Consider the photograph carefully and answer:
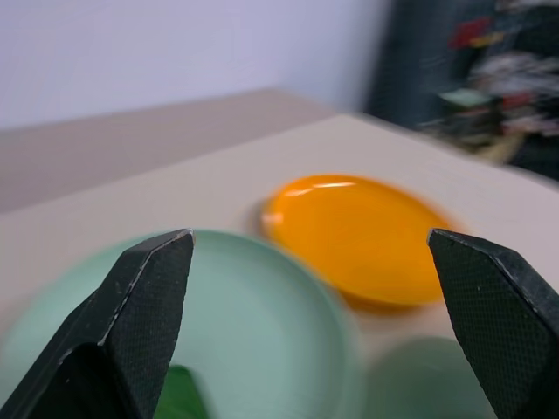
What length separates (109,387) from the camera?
0.060 meters

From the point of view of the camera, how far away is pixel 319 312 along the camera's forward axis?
0.237 m

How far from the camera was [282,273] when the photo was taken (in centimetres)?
26.4

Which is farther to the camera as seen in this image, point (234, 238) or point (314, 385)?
point (234, 238)

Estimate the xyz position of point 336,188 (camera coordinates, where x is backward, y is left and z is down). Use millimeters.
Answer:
(-406, -67, -26)

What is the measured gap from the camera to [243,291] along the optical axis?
25.4 centimetres

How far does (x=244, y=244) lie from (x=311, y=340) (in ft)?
0.299

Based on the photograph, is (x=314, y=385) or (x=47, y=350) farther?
(x=314, y=385)

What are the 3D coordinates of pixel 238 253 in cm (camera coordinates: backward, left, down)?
(-27.4, 3.3, 3.4)

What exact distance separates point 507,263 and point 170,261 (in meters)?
0.075

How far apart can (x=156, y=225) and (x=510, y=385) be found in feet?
0.964

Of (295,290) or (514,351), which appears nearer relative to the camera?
(514,351)

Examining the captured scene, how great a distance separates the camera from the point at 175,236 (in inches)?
3.47

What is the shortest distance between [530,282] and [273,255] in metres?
0.211

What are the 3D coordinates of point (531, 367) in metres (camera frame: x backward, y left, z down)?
(-0.062, -0.046, 0.028)

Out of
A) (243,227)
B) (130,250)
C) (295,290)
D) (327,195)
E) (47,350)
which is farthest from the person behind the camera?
(327,195)

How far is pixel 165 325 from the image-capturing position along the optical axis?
0.079 metres

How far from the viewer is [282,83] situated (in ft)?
2.720

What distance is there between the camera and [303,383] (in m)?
0.201

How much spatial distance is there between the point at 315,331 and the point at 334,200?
191 mm

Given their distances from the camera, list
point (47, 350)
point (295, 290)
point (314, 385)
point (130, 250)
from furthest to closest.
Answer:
point (295, 290)
point (314, 385)
point (130, 250)
point (47, 350)

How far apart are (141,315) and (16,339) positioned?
167 mm

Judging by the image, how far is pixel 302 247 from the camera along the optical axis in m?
0.309
